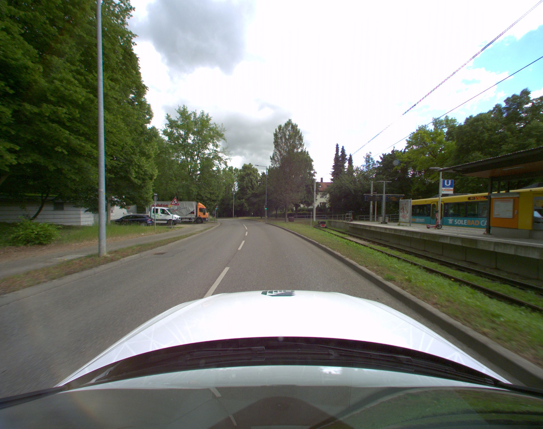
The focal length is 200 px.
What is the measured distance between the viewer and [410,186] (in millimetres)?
38425

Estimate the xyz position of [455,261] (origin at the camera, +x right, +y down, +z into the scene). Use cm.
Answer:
(768, 203, 866)

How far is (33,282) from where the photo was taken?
4.19 metres

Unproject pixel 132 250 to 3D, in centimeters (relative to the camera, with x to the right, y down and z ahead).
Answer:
(-554, 143, 791)

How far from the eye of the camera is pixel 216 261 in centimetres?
673

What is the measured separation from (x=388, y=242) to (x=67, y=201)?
2460 centimetres

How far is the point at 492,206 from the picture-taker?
978 cm

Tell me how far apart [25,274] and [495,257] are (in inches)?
565

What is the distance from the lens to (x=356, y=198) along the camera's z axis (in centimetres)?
4183

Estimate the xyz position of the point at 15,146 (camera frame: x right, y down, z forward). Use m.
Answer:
(-7.03, -1.78, 5.49)

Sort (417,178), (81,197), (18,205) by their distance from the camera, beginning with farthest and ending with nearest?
(417,178)
(18,205)
(81,197)

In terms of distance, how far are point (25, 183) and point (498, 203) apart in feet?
99.4

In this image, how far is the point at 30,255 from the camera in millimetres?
6769

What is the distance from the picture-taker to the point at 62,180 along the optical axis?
967cm

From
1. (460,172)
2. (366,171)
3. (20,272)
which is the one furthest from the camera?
(366,171)

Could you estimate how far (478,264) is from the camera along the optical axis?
8014 mm

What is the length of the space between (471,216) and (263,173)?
136 feet

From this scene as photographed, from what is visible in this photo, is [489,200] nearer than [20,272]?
No

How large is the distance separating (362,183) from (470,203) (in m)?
20.2

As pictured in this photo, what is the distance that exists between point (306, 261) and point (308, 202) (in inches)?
1431

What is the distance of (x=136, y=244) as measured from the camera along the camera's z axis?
956cm

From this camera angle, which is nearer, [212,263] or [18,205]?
[212,263]

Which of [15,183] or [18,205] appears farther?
[18,205]
